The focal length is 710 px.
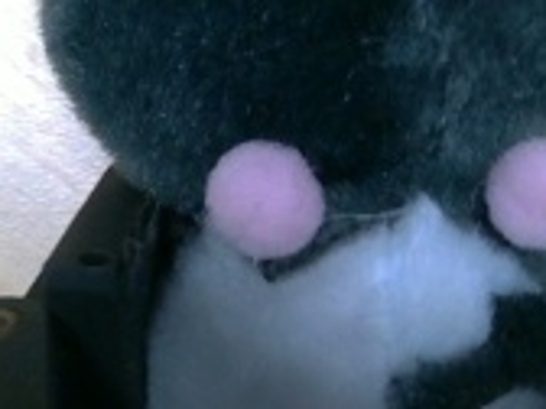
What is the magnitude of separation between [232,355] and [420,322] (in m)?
0.02

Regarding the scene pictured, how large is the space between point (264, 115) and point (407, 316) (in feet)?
0.08

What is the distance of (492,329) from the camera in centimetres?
7.2

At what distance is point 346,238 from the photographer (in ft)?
0.23

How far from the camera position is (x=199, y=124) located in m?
0.07

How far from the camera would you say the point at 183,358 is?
0.255 feet

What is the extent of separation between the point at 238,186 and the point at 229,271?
0.01 metres

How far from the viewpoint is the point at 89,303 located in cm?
7.2

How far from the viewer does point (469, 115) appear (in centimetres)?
6.6

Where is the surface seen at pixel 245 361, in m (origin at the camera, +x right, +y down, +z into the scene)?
(-0.003, 0.016, 0.073)

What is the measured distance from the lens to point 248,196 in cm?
6.5

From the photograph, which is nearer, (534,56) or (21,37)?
(534,56)

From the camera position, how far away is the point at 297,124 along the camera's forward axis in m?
0.07

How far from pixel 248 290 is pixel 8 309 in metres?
0.03

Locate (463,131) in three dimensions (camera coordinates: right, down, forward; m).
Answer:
(0.018, -0.007, 0.066)

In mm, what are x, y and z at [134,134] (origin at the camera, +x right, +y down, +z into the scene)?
(-14, -7, 70)

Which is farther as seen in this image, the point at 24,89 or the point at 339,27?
the point at 24,89

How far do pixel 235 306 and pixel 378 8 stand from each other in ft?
0.11

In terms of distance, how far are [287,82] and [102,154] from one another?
0.06m

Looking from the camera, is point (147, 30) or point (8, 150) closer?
point (147, 30)

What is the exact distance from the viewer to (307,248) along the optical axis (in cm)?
7.0
